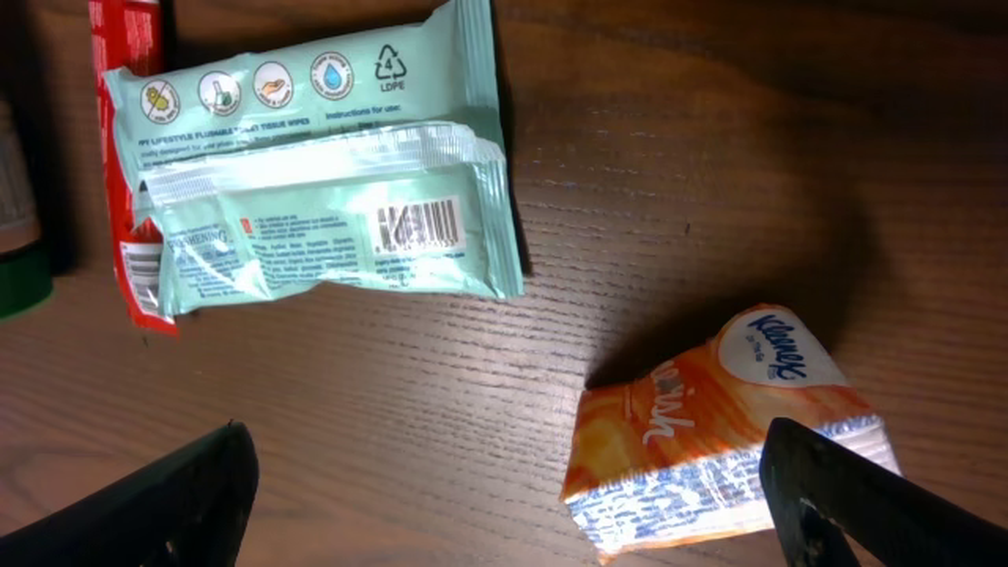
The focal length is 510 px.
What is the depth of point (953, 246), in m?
0.133
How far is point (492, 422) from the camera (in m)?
0.189
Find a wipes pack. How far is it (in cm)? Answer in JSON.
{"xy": [372, 207], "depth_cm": 15.2}
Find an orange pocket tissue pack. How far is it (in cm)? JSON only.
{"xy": [663, 490], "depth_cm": 11.9}
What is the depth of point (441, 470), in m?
0.202
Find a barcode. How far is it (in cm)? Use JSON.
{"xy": [415, 227], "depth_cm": 15.3}
